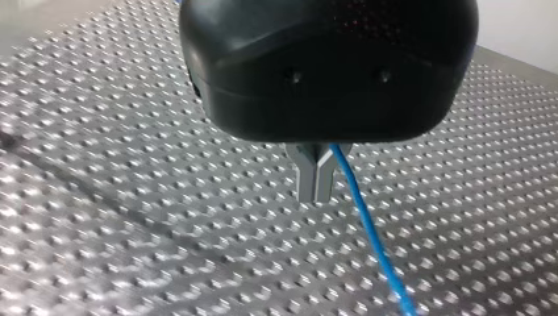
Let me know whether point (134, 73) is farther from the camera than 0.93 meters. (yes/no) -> no
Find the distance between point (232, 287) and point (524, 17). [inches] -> Best guess: 24.2 inches.
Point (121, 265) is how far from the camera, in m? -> Close to 0.253 meters.
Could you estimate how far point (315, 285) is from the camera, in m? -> 0.270 meters from the camera.
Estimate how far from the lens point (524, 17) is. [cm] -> Point (524, 17) sits about 61.0 centimeters away.
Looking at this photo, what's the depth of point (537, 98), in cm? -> Roughly 53.3 centimeters.
